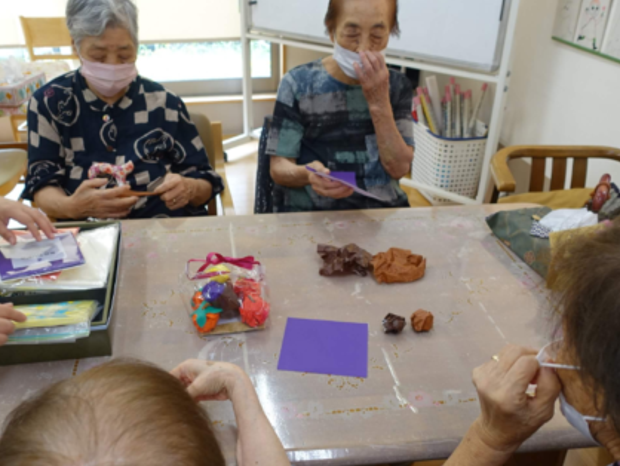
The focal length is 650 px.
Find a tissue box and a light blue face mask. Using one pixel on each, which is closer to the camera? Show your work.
Tissue box: at (14, 91), depth: about 220.9 cm
Light blue face mask: at (564, 404), depth: about 86.9 cm
Compare the depths: 86.9 < 220.9
Closer to the camera: light blue face mask
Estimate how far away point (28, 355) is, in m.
0.995
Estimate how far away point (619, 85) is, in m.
1.843
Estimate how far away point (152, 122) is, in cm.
155.7
